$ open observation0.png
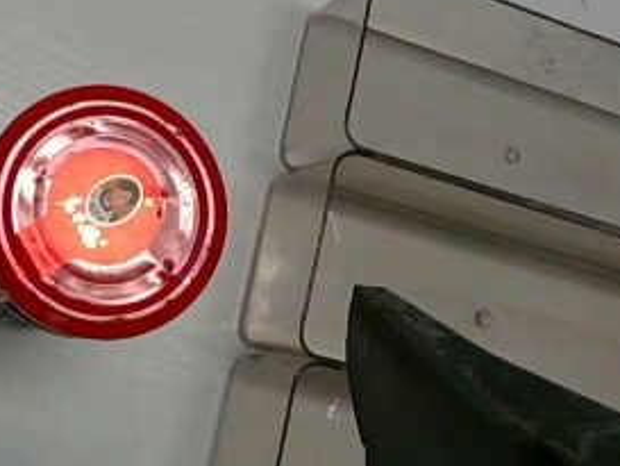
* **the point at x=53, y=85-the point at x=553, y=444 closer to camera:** The point at x=553, y=444
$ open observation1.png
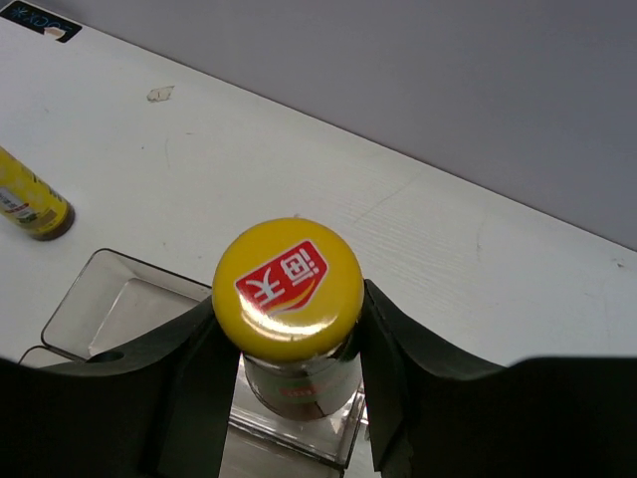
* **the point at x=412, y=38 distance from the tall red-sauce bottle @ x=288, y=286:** 280 mm
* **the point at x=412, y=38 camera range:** 303 mm
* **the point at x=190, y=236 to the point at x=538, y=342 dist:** 323 mm
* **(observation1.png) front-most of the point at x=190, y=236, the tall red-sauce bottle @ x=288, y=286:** The tall red-sauce bottle @ x=288, y=286
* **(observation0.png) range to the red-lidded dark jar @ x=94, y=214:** 219 mm
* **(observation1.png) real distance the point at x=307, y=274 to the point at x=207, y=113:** 381 mm
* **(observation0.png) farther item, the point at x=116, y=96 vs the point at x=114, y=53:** The point at x=114, y=53
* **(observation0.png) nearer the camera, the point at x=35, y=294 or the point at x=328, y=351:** The point at x=35, y=294
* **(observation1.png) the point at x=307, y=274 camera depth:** 100 mm
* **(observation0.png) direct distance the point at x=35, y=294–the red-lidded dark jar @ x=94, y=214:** 25 mm
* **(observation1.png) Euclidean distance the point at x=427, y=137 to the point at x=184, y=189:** 244 mm
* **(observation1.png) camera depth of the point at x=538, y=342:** 330 mm
